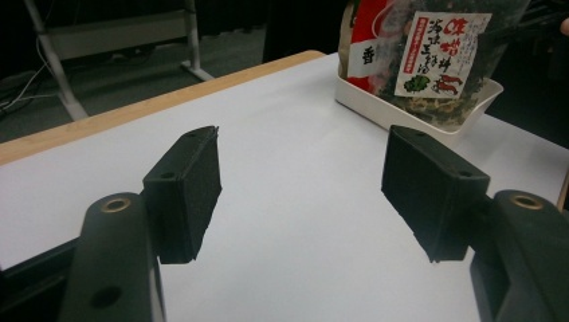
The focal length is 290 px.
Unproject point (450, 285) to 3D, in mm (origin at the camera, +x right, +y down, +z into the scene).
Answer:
(165, 124, 289)

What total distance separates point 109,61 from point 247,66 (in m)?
0.94

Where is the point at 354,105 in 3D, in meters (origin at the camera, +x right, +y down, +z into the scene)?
(0.123, -0.098, 0.509)

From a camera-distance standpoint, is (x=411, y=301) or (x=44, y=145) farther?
(x=44, y=145)

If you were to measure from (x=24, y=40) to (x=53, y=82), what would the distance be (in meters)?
0.25

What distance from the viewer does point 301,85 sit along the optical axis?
0.59 metres

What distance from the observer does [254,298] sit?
256 millimetres

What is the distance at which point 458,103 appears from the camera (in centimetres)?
43.7

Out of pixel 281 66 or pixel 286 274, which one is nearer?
pixel 286 274

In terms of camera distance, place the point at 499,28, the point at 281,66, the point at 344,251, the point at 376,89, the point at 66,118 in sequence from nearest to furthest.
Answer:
the point at 344,251
the point at 499,28
the point at 376,89
the point at 281,66
the point at 66,118

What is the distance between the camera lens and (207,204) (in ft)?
0.31

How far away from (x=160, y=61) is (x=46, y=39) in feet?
2.67

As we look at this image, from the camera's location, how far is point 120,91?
1.70 meters

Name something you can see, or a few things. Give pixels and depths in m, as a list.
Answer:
- bag (443, 46): 0.407 m

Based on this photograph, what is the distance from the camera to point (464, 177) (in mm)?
74

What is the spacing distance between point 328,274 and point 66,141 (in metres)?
0.39

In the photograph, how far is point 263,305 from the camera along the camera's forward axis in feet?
0.83

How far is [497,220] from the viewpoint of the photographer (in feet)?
0.22
